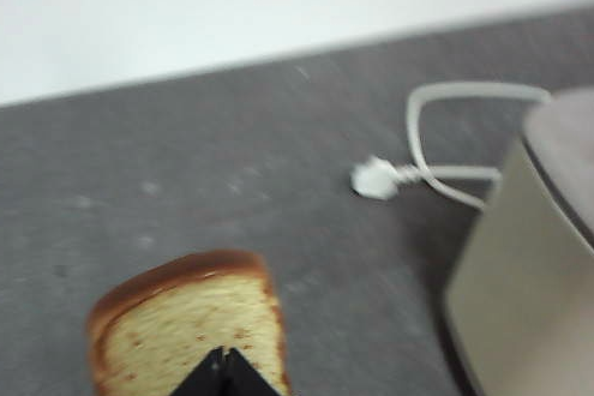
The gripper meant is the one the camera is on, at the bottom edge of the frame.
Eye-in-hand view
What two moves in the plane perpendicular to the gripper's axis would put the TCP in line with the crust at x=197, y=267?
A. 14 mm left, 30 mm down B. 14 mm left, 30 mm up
A.
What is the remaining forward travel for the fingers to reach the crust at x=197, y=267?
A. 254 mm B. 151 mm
B.
